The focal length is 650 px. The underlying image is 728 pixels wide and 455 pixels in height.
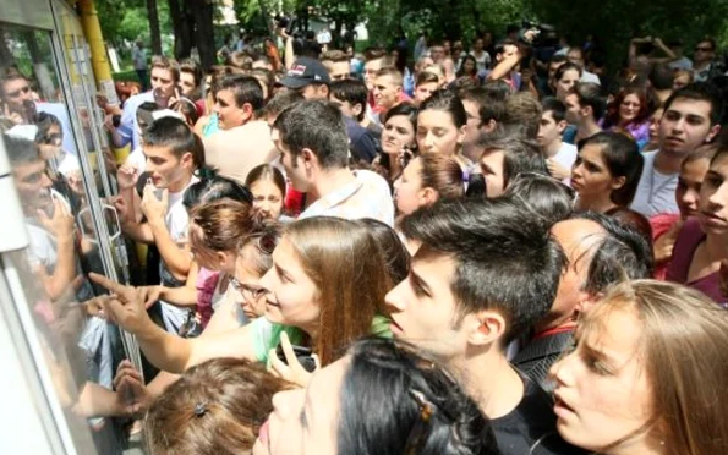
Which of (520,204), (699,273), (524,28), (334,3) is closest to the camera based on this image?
(520,204)

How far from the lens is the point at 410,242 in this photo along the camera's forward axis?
1.95 meters

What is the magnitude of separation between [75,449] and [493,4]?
16.6m

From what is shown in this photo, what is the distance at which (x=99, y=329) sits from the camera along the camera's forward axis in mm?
1739

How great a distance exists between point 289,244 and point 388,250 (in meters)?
0.34

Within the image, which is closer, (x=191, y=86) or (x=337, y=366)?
(x=337, y=366)

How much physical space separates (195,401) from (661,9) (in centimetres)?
1339

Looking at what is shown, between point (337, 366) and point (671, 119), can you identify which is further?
point (671, 119)

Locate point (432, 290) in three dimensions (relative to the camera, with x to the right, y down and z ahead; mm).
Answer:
(169, 156, 1599)

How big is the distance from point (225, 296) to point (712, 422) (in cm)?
182

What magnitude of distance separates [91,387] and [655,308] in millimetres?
1185

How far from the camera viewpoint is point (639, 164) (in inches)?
130

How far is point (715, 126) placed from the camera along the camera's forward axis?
4143mm

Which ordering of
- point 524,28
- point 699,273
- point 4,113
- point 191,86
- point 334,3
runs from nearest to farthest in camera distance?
point 4,113
point 699,273
point 191,86
point 524,28
point 334,3

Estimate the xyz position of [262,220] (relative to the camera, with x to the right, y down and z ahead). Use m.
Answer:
(-0.42, -0.03, 2.65)

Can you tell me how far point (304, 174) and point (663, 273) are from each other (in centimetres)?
162

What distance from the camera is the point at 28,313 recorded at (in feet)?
2.74

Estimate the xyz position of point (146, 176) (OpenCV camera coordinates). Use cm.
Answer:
(-136, -32, 401)

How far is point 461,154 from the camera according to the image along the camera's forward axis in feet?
15.1

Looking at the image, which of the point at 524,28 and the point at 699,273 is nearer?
the point at 699,273

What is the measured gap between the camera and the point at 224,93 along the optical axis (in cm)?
464

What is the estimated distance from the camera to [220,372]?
156 cm

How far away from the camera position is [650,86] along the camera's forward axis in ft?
20.5
